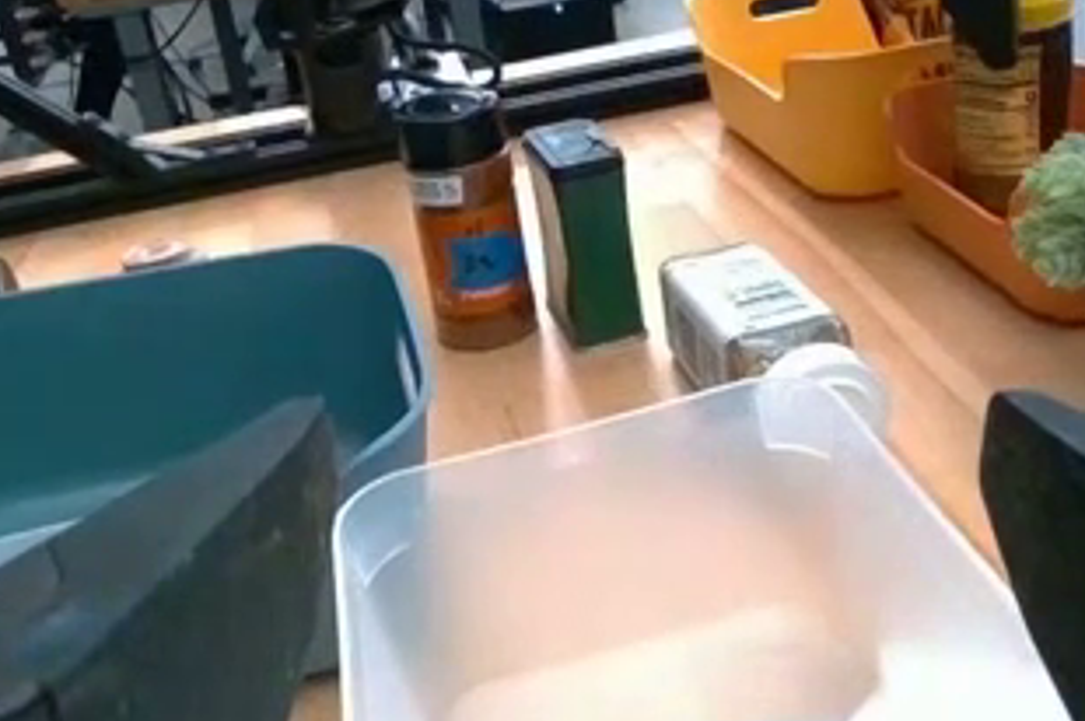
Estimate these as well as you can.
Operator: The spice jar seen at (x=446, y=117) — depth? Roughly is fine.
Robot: That's 0.46 meters.
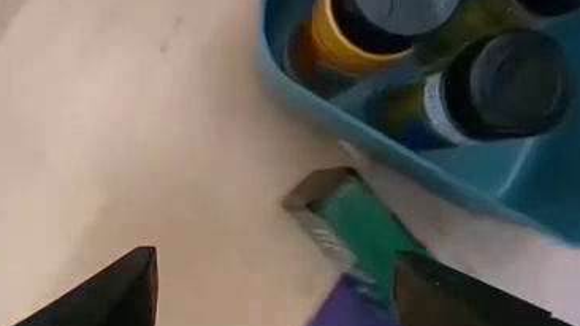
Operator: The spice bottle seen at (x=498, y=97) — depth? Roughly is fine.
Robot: That's 0.20 meters.
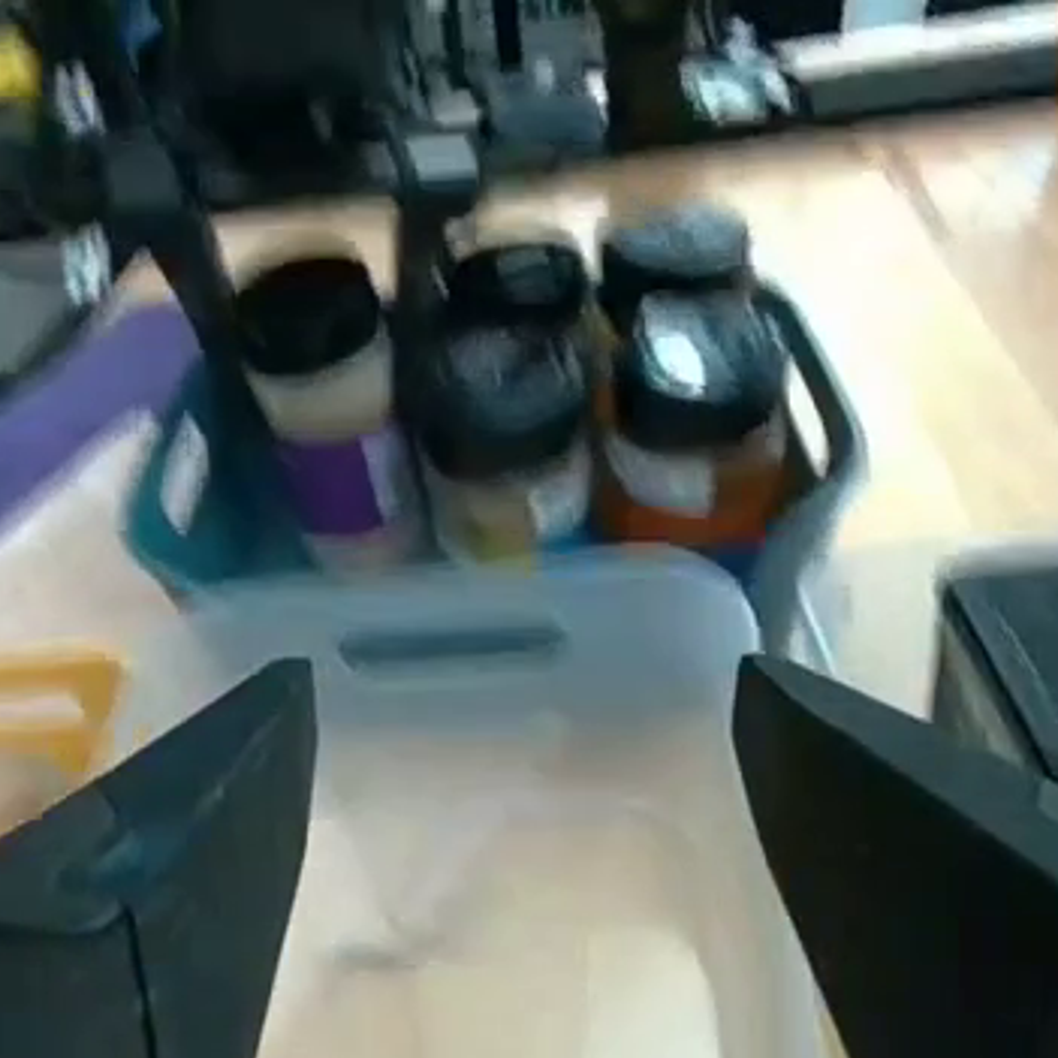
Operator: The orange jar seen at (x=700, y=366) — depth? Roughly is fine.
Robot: That's 0.24 meters.
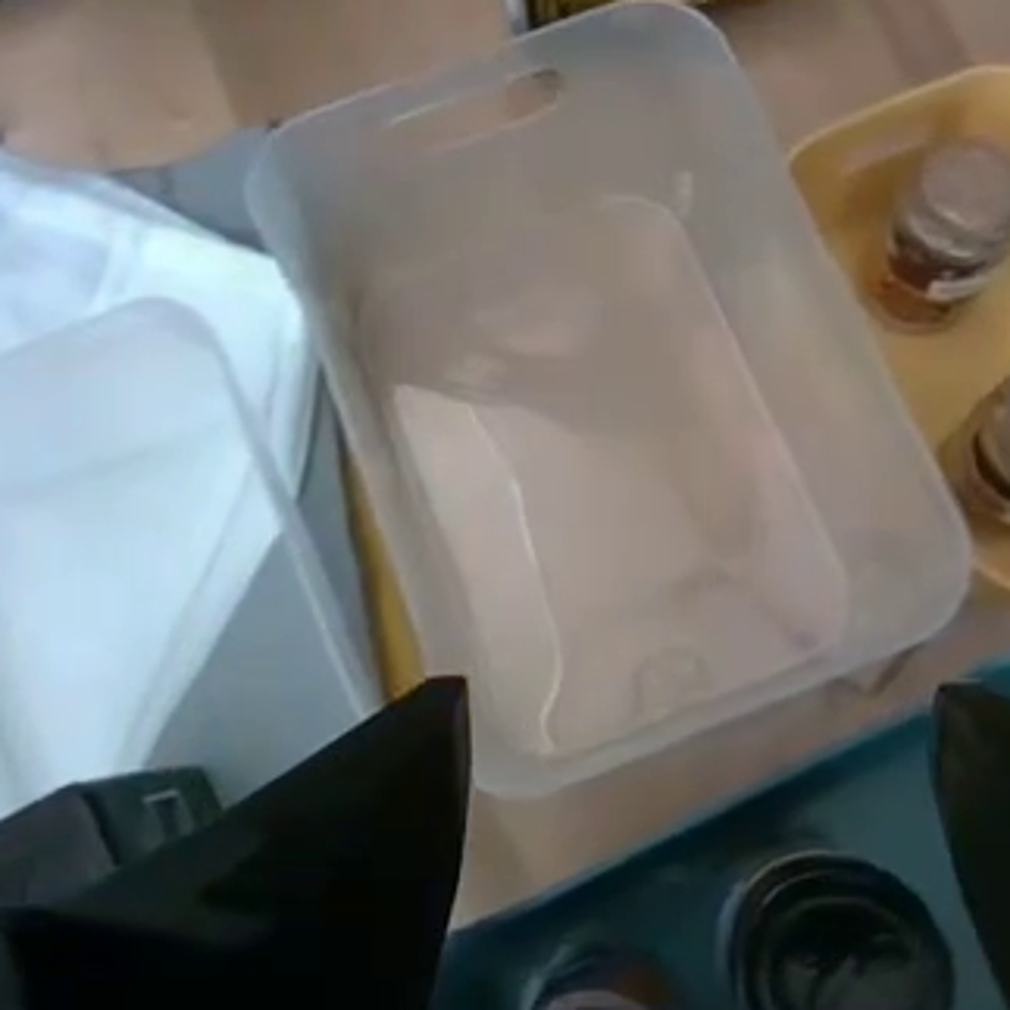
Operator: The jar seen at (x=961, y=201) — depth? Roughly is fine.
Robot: That's 0.29 meters.
